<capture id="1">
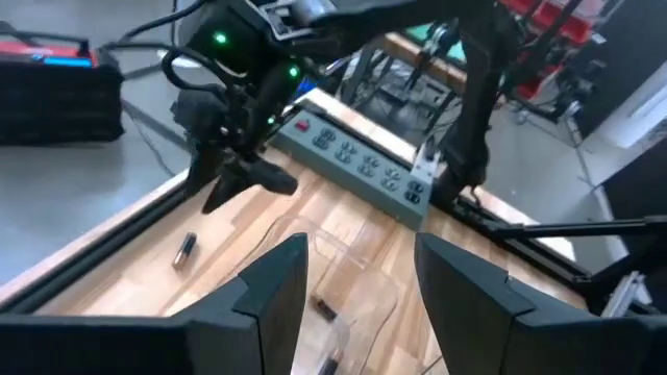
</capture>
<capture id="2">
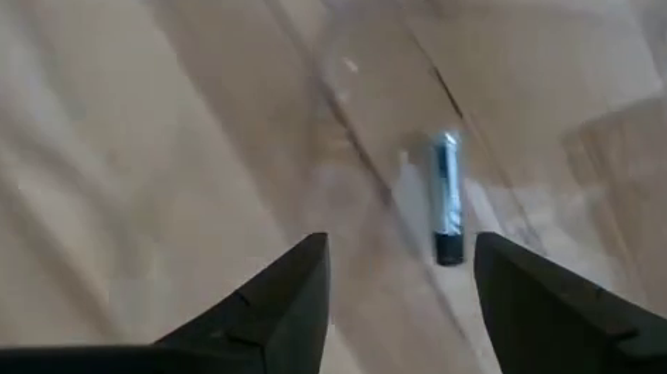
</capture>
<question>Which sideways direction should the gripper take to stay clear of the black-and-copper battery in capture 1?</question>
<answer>right</answer>
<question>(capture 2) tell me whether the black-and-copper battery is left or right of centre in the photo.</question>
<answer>right</answer>
